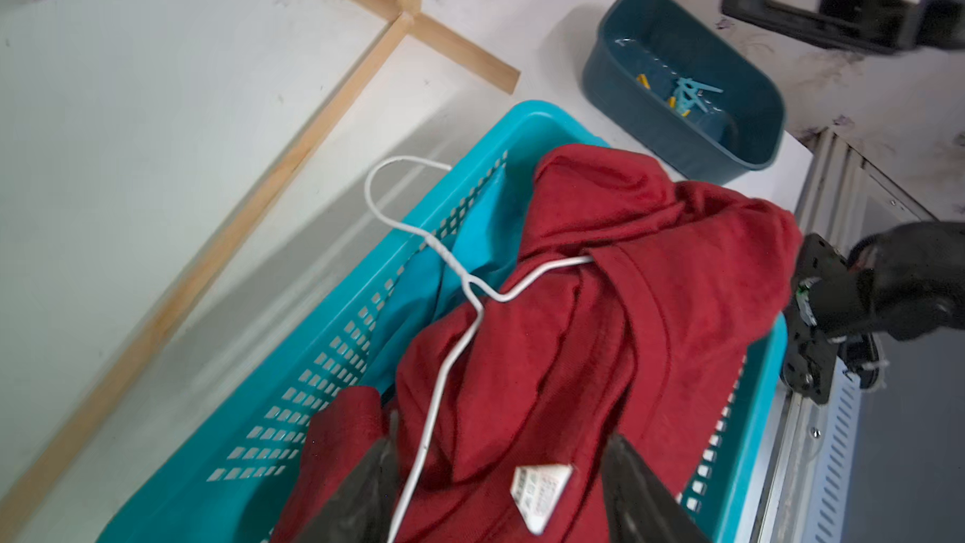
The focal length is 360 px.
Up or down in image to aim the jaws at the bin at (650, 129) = up
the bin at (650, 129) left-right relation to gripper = right
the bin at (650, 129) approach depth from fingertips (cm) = 37.1
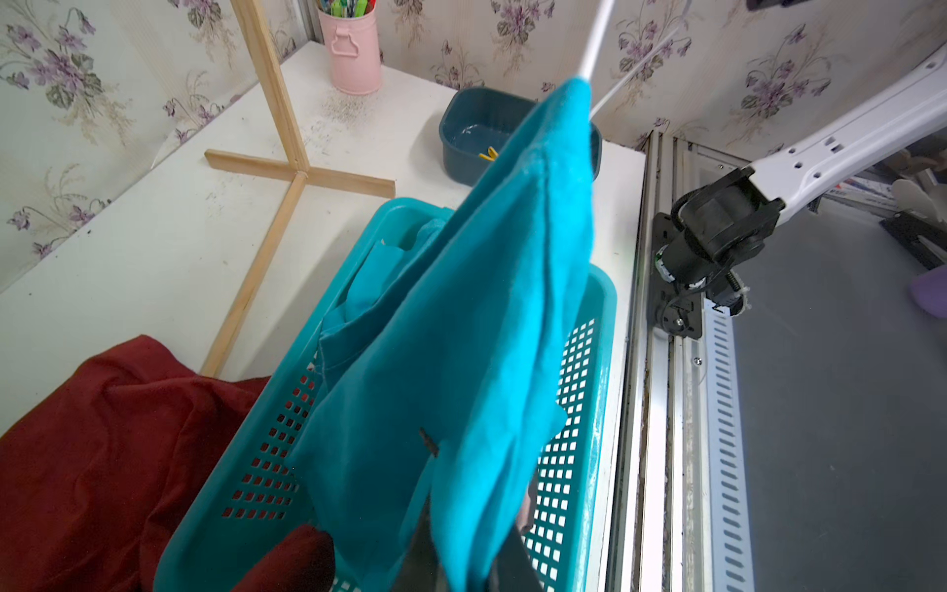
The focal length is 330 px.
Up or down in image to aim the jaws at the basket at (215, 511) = down
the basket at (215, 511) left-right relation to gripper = left
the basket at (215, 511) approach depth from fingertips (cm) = 7.7
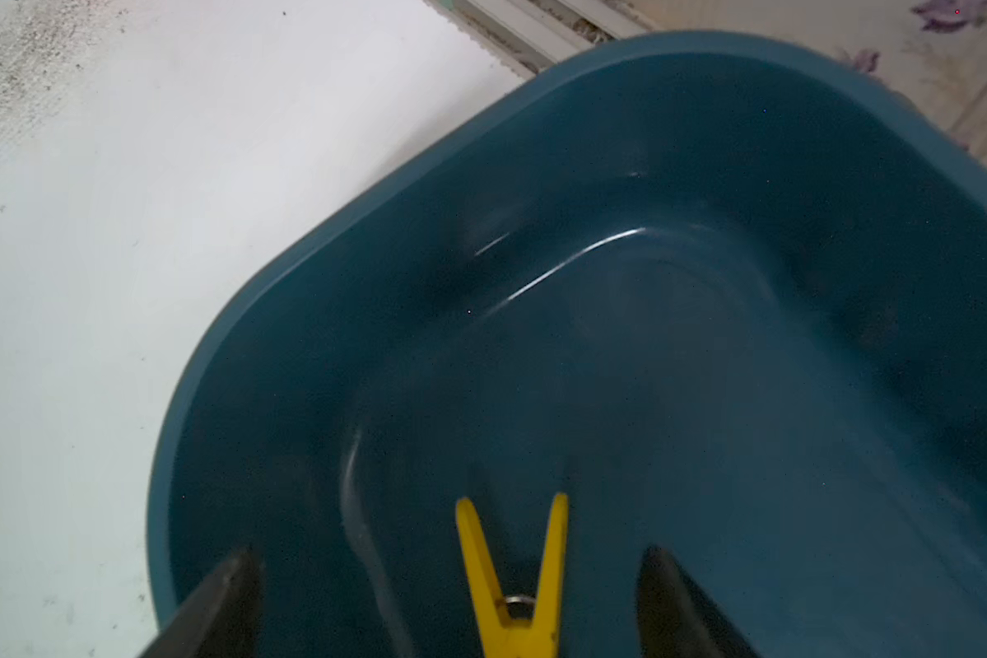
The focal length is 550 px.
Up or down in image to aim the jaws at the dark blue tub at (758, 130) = up
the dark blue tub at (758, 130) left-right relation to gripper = right
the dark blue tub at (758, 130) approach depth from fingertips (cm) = 6.4
